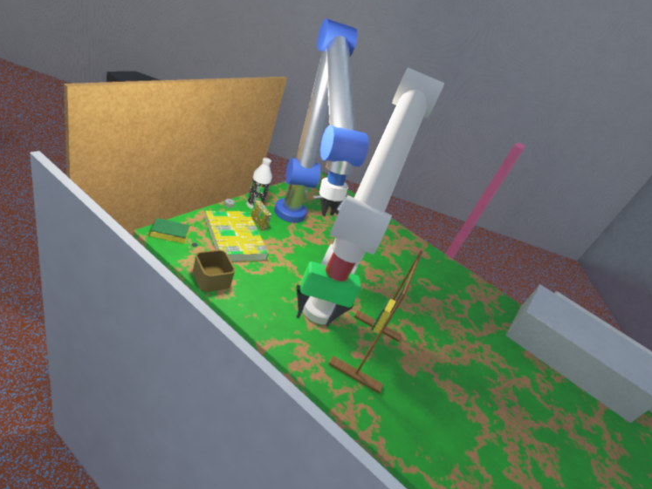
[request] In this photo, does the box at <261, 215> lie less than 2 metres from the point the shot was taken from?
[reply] Yes.
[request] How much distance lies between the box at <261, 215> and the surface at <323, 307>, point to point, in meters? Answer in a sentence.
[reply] The real-world distance between the box at <261, 215> and the surface at <323, 307> is approximately 0.46 metres.
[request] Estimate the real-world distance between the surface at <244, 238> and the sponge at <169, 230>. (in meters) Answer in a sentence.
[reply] As the crow flies, the surface at <244, 238> to the sponge at <169, 230> is 0.24 metres.
